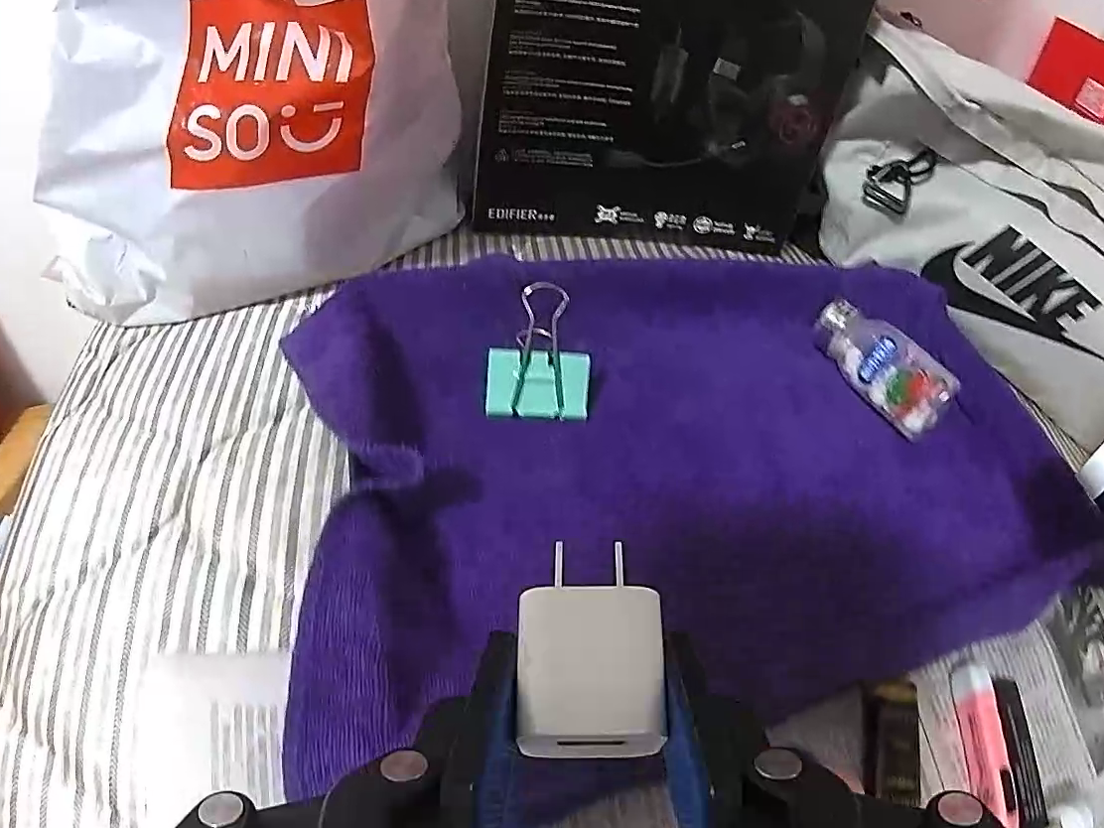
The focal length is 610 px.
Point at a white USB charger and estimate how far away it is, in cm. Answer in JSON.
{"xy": [588, 640], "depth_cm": 10.2}
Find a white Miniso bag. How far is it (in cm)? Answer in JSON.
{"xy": [251, 121], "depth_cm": 18.0}
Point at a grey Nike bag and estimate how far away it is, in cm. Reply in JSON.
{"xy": [1079, 264], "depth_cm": 27.1}
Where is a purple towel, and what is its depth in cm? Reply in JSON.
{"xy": [820, 551], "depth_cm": 23.2}
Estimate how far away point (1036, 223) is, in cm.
28.2
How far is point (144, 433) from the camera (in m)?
0.220
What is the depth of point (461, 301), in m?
0.255
